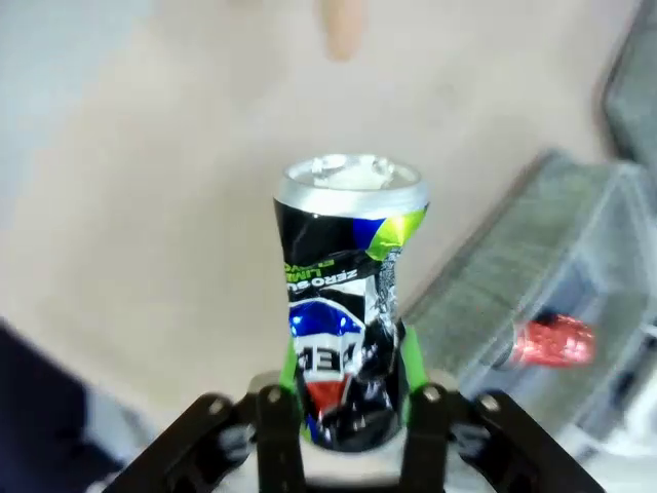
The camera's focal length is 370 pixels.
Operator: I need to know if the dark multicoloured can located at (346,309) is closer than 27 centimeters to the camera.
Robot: Yes
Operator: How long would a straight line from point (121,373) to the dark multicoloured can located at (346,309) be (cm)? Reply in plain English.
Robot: That's roughly 21.8 centimeters.
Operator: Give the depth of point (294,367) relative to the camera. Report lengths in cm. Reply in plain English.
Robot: Somewhere near 12.2 centimeters.
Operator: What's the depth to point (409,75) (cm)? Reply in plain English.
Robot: 22.5 centimeters from the camera.
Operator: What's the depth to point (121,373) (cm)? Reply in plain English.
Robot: I'd estimate 23.7 centimeters.
